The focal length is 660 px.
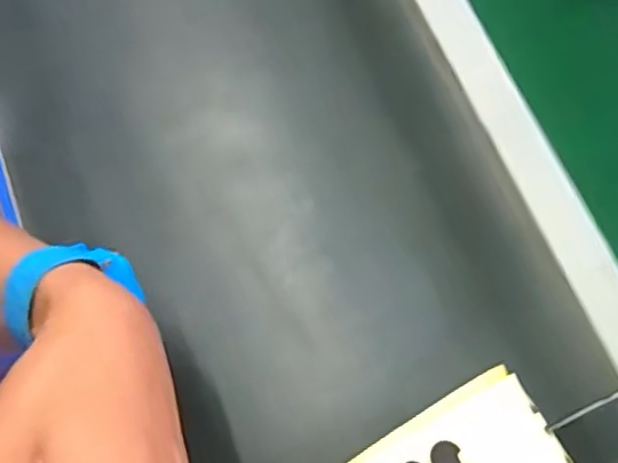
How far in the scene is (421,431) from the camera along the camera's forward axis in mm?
383

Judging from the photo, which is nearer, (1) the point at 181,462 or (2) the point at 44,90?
(1) the point at 181,462

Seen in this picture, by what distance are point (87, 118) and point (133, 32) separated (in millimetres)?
72

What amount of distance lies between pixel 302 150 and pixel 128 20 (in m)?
0.16

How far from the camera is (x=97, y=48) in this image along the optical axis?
0.48 m

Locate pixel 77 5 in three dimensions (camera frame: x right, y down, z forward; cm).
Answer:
(-16.6, -16.3, 48.1)

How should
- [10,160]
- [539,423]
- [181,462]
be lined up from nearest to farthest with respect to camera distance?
[181,462], [539,423], [10,160]

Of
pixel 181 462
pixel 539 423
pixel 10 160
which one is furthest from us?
pixel 10 160

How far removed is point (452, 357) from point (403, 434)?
5.9cm

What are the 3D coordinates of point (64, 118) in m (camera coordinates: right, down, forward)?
(-0.167, -0.078, 0.463)

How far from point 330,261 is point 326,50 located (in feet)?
0.51

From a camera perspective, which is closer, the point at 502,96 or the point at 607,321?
the point at 607,321

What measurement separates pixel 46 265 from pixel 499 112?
316 mm

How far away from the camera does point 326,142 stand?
0.45 meters

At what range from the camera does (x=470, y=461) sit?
1.234 feet

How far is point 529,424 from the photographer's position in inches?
14.89

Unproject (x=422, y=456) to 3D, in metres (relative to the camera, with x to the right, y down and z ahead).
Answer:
(0.066, 0.129, 0.380)

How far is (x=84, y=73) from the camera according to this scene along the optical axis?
472 millimetres

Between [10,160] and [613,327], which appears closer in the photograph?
[613,327]

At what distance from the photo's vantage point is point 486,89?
18.16 inches

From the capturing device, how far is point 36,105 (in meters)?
0.46

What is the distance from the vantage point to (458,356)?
411 mm

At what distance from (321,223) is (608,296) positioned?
193 mm
